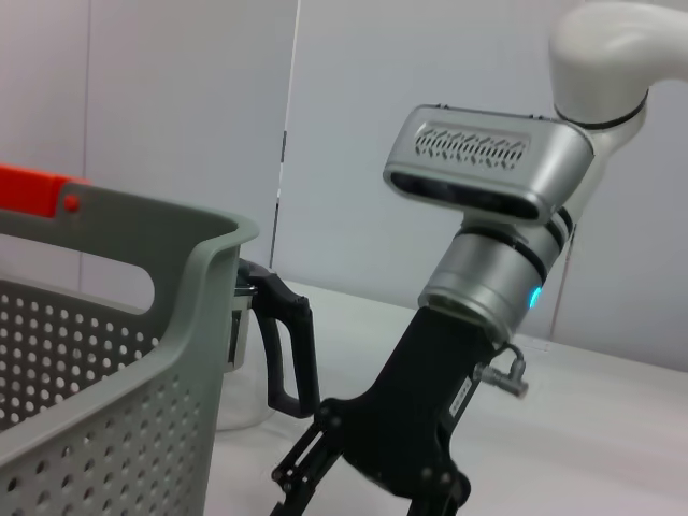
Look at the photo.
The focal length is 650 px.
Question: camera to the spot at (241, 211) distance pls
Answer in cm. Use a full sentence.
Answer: From the viewpoint of this photo, the spot at (241, 211) is 80.9 cm away.

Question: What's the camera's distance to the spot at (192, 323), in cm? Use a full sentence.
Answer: The camera sees the spot at (192, 323) at a depth of 24.3 cm.

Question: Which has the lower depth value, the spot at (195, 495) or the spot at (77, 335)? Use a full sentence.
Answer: Of the spot at (195, 495) and the spot at (77, 335), the shallower in depth is the spot at (195, 495).

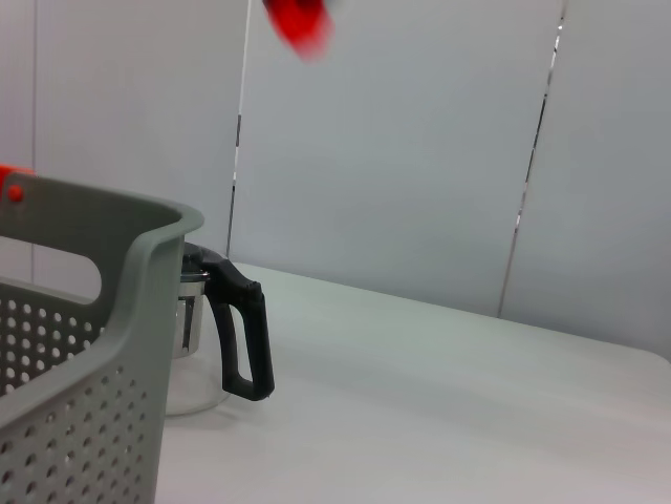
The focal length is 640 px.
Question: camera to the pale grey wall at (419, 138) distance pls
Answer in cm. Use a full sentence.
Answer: From the viewpoint of this photo, the pale grey wall at (419, 138) is 82.3 cm away.

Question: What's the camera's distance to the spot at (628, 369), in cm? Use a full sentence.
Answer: The camera sees the spot at (628, 369) at a depth of 73.2 cm.

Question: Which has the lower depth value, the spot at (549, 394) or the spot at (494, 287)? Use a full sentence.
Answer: Of the spot at (549, 394) and the spot at (494, 287), the shallower in depth is the spot at (549, 394).

